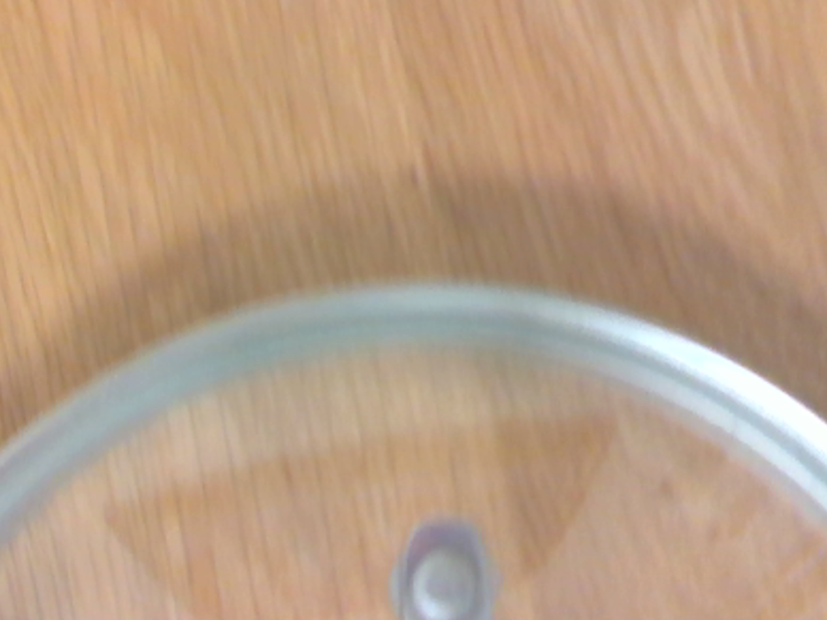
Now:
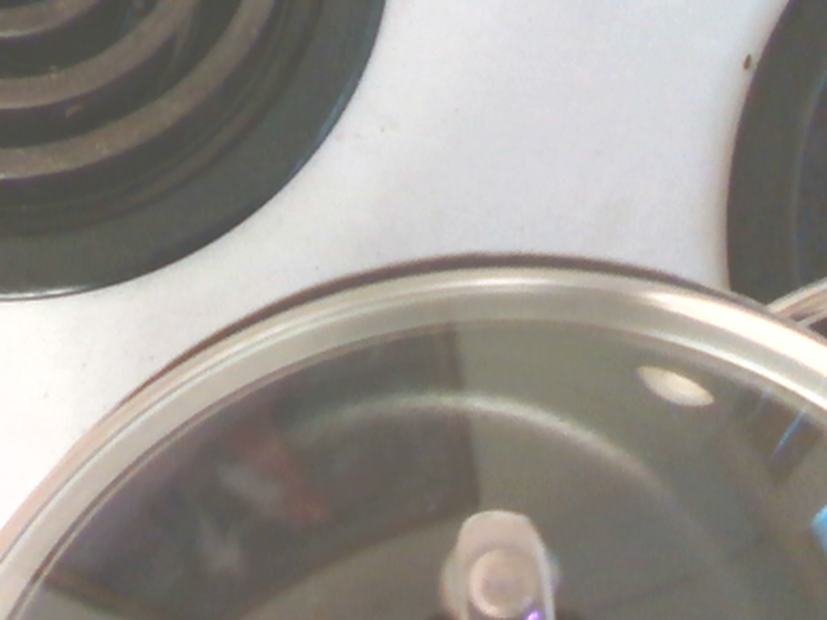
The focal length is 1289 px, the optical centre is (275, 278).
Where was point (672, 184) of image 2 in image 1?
out of view
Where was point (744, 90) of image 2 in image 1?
out of view
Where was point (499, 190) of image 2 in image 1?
out of view
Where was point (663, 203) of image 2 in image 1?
out of view
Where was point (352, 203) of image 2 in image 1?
out of view
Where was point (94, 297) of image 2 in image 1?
out of view
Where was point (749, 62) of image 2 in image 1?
out of view
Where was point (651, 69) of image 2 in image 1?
out of view
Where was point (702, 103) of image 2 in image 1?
out of view
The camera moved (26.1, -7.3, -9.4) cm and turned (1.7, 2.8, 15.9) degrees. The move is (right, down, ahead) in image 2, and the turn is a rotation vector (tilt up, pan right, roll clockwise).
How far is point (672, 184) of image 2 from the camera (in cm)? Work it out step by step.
In image 1: out of view, so can't triangulate
Depth: about 31.2 cm
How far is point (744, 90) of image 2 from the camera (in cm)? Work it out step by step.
In image 1: out of view, so can't triangulate
Depth: about 31.6 cm
